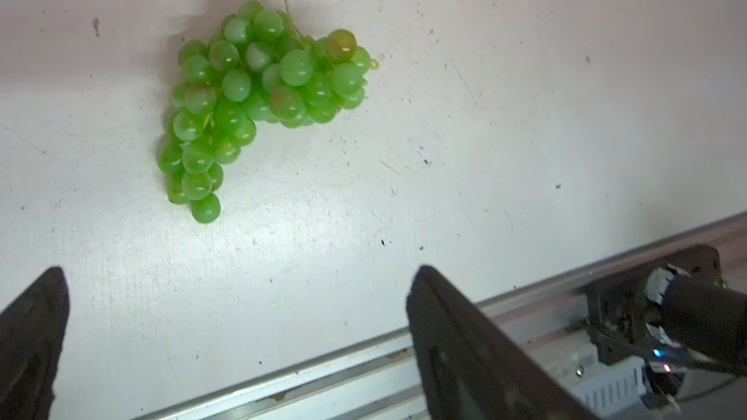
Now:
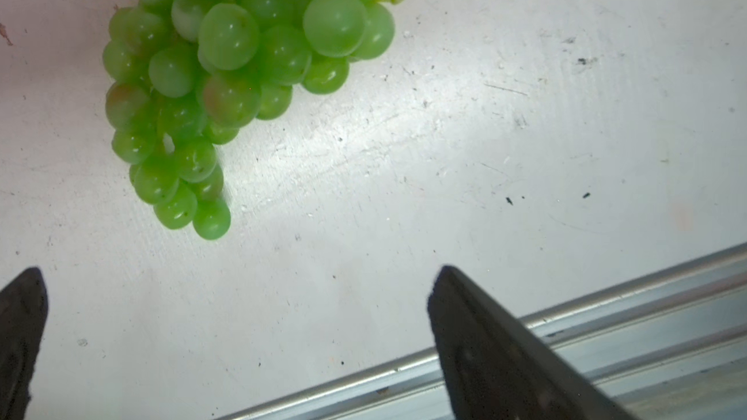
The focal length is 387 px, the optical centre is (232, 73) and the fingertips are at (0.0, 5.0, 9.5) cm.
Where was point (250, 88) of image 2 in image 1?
[300, 98]
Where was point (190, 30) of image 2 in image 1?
[260, 63]
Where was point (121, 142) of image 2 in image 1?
[183, 121]
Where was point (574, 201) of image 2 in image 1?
[415, 250]
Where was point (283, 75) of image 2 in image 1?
[314, 98]
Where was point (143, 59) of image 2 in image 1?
[219, 72]
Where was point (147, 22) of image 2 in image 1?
[231, 50]
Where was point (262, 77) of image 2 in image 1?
[305, 95]
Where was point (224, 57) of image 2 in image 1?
[292, 78]
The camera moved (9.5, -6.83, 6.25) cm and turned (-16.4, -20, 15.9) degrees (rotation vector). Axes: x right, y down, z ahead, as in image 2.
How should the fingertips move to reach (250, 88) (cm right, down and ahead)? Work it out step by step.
In image 1: (300, 98)
Lens distortion: small
Corrected for the turn = (300, 98) rotated by (16.4, 20, -15.9) degrees = (447, -63)
Shift in x = 447 - 250 = 197 px
Pixels from centre = 447 - 232 = 215 px
Depth = (focal length × move right - pixels from centre × move ahead) / shift = (387 × 9.5 - 215 × 6.25) / 197 = (3676.5 - 1343.75) / 197 = 2332.75 / 197 = 11.8 cm
Right of the camera = (x - centre x) × depth / focal length = (250 - 232) × 11.8 / 387 = 0.5 cm
Down from the camera = (y - centre y) × depth / focal length = (88 - 73) × 11.8 / 387 = 0.5 cm
Offset = (right, down, depth) - fingertips = (0.5, 0.5, 11.8) - (0.0, 5.0, 9.5) = (0.5, -4.5, 2.3) cm
Between the fingers? no
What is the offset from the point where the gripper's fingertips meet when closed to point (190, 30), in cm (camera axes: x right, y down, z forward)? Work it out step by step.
In image 1: (260, 63)
Lens distortion: small
Corrected for the turn = (260, 63) rotated by (16.4, 20, -15.9) degrees = (389, -87)
Shift in x = 389 - 190 = 199 px
Pixels from centre = 389 - 232 = 157 px
Depth = (focal length × move right - pixels from centre × move ahead) / shift = (387 × 9.5 - 157 × 6.25) / 199 = (3676.5 - 981.25) / 199 = 2695.25 / 199 = 13.5 cm
Right of the camera = (x - centre x) × depth / focal length = (190 - 232) × 13.5 / 387 = -1.5 cm
Down from the camera = (y - centre y) × depth / focal length = (30 - 73) × 13.5 / 387 = -1.5 cm
Offset = (right, down, depth) - fingertips = (-1.5, -1.5, 13.5) - (0.0, 5.0, 9.5) = (-1.5, -6.5, 4.0) cm
Between the fingers? no
